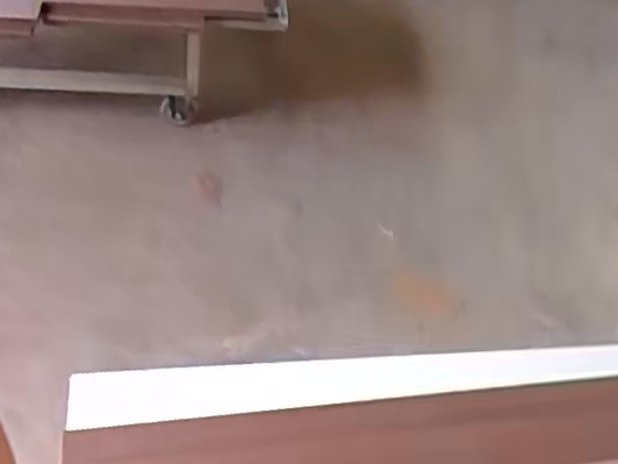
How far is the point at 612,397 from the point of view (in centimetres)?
108.5

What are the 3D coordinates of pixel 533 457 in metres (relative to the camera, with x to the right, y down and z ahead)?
(0.294, 0.298, 1.007)

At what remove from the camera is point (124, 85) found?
65.04 inches

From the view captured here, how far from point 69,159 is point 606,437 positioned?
1255mm

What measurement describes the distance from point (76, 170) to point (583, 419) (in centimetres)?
120.3

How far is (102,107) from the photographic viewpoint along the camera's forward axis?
1675 millimetres

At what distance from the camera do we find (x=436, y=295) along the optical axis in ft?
5.884

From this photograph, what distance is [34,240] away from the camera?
164.3cm

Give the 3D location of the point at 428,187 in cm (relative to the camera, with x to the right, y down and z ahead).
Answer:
(28.3, -10.6, 181.4)

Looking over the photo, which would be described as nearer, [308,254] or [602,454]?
[602,454]

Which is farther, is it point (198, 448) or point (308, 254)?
point (308, 254)

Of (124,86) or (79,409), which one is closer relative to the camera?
(79,409)

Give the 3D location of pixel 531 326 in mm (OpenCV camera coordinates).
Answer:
(456, 195, 1575)

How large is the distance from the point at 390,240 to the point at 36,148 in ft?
2.835

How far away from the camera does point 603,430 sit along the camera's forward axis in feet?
3.441

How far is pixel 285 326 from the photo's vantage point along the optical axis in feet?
5.166

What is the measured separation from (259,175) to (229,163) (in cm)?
7.6

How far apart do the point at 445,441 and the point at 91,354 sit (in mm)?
776

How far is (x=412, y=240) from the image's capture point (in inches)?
69.67

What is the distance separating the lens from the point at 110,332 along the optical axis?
1.513 m

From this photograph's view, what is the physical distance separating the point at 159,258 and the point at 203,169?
246 mm
